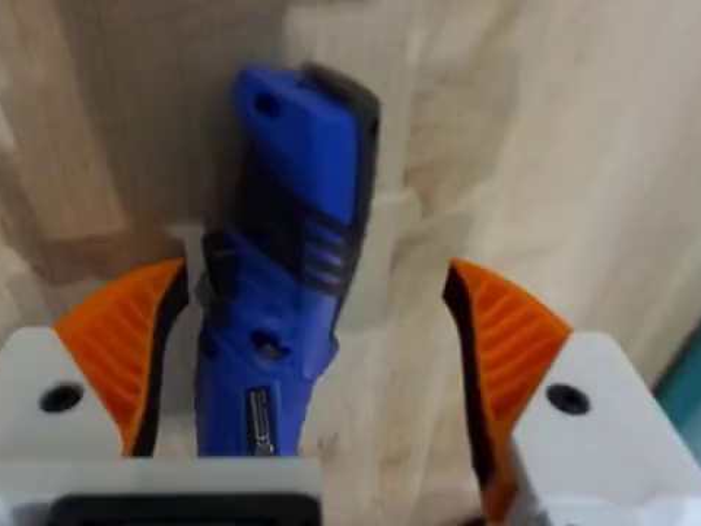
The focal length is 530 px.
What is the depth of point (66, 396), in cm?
10.8
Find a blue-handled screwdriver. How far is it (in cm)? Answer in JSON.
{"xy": [286, 241], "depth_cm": 16.1}
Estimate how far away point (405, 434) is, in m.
0.341
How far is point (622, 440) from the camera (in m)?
0.096
